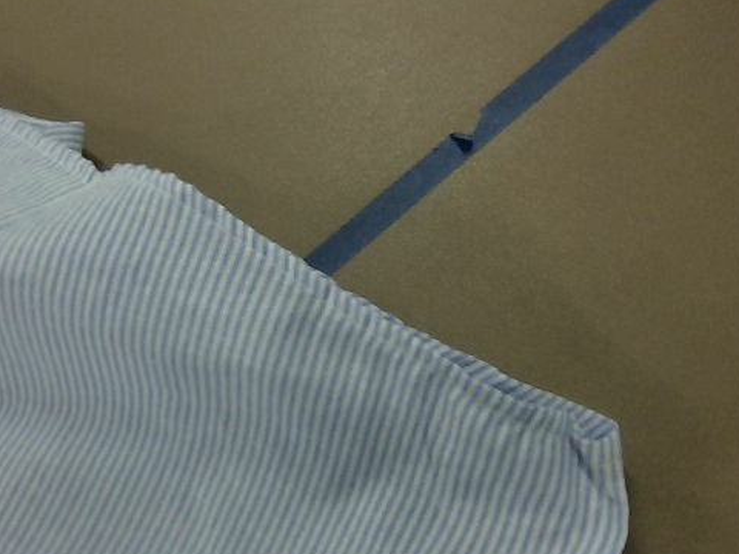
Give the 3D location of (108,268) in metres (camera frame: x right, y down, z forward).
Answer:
(-0.060, -0.002, 0.166)

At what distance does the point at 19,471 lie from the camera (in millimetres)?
184

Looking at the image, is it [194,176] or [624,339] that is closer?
[624,339]

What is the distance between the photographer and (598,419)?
0.514ft

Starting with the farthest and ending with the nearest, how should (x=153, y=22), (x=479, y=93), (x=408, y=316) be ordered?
(x=153, y=22), (x=479, y=93), (x=408, y=316)

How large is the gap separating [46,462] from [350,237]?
9.8 centimetres

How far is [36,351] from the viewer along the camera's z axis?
17.8 centimetres

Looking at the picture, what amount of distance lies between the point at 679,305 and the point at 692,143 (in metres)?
0.046

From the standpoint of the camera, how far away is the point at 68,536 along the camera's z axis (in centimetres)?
17.7

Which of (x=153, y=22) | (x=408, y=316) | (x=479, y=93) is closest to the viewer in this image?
(x=408, y=316)

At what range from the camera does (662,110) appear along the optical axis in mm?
192

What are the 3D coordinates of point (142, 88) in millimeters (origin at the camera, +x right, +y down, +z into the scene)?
(-77, -64, 246)

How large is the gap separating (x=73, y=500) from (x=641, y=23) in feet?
0.660

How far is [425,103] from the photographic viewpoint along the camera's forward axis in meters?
0.214

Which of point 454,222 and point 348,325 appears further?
point 454,222

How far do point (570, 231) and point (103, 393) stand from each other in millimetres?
125

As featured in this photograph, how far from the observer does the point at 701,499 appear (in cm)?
15.4

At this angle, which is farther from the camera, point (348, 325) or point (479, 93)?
point (479, 93)

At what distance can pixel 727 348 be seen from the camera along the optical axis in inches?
6.48

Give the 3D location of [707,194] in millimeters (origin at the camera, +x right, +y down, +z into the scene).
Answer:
(87, -21, 180)

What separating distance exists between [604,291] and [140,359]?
0.376 feet

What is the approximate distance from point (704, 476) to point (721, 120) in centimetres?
9.3

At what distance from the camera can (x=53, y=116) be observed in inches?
9.92
